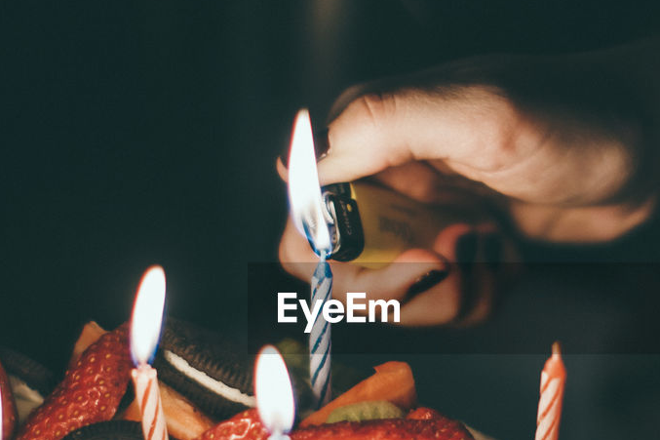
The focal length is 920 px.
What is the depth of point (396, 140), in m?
0.286
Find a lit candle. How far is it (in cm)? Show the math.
Pixel: (318, 242)
Edge pixels: (300, 112), (326, 402)
Apparent span = sqrt((326 - 300)**2 + (402 - 112)**2) = 291 px
Real span ~ 7.4 cm
Distance = focal length * real span / apparent span = 920 * 7.4 / 291 = 23.4 cm
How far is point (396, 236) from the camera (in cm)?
26.9
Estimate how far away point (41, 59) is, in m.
0.360
